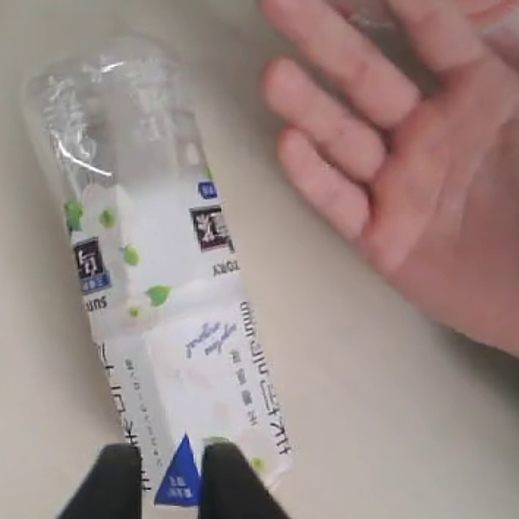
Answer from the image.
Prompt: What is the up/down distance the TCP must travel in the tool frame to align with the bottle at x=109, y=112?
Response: That's 0.045 meters up, gripper frame.

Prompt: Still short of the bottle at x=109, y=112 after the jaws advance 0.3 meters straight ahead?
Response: no

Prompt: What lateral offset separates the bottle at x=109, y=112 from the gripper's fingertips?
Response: 0.018 meters left, more or less.

